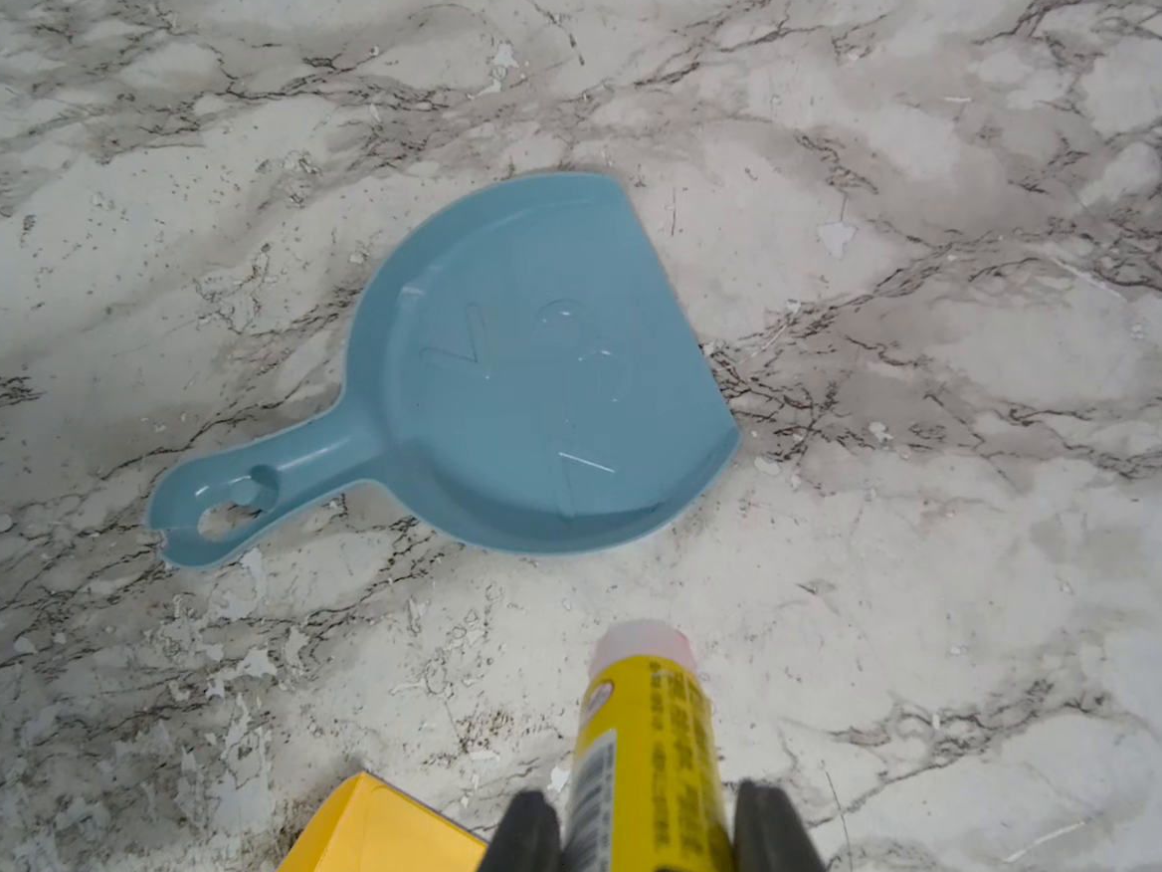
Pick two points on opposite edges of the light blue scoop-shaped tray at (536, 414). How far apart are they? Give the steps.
True size ≈ 20.5 cm
Edges: (165, 549), (679, 307)
Size in the image = √((679 - 165)² + (549 - 307)²) = 568 px
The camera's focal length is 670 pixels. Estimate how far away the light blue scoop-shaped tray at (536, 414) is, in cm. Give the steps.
Depth = focal length × true size / size in the image = 670 × 20.5 / 568 = 24.2 cm
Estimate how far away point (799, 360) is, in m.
0.271
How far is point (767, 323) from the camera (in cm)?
27.4
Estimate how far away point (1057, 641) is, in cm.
24.8
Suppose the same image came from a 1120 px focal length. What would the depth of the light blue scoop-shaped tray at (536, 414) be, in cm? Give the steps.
Depth = focal length × true size / size in the image = 1120 × 20.5 / 568 = 40.4 cm
